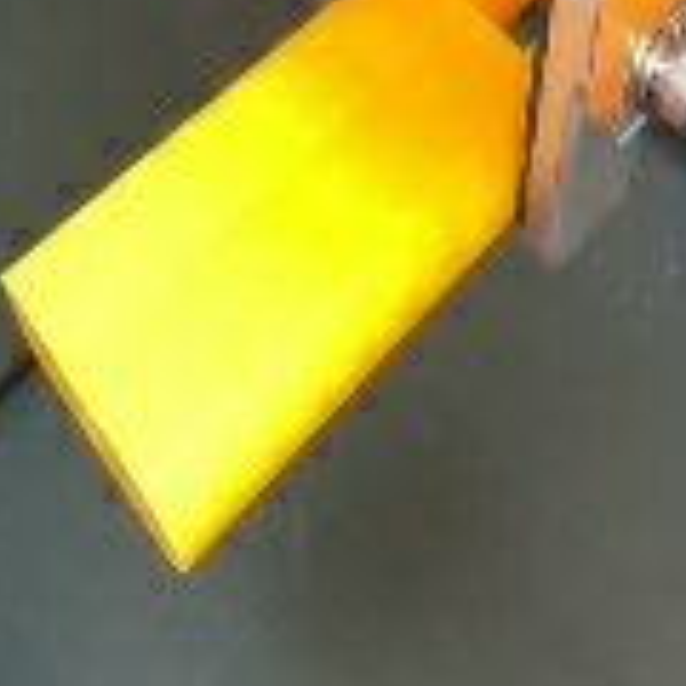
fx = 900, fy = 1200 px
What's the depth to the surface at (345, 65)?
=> 144 mm or so.
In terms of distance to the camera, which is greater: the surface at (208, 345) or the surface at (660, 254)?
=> It's the surface at (660, 254).
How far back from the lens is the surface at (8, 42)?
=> 273 mm or so.
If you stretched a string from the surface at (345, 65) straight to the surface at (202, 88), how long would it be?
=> Around 171 mm.
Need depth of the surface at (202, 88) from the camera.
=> 305 mm or so.
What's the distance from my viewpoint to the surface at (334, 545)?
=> Depth: 268 mm.
